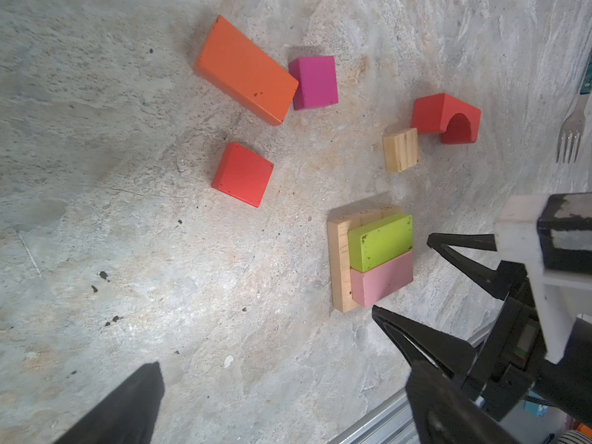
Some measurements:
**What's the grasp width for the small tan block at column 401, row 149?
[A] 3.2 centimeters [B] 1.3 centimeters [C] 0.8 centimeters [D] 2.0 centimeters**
[A]

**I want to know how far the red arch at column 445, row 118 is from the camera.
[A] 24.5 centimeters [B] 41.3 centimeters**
[A]

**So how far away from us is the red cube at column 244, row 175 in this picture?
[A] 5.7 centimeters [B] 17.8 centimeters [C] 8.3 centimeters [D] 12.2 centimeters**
[B]

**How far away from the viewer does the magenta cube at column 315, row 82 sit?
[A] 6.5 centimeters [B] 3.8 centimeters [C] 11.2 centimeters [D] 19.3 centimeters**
[D]

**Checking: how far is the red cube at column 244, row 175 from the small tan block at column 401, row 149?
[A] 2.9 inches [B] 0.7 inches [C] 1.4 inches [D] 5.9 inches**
[D]

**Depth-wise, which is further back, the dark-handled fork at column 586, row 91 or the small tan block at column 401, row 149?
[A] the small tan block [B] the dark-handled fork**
[B]

